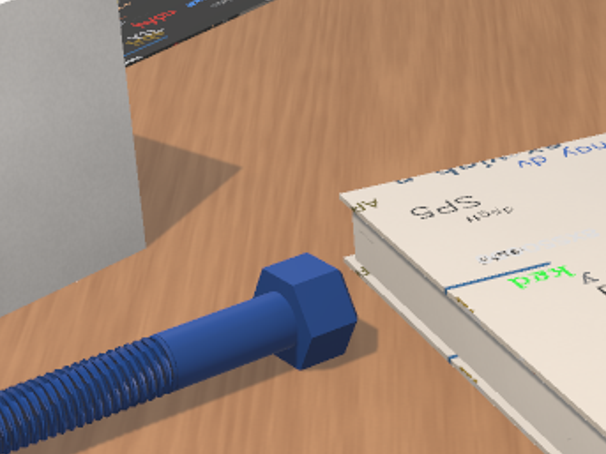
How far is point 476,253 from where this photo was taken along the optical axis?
0.358m

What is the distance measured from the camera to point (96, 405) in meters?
0.333

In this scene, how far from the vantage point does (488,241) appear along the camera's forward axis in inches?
14.26

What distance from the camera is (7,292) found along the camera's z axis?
1.249 ft

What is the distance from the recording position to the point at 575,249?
14.04 inches
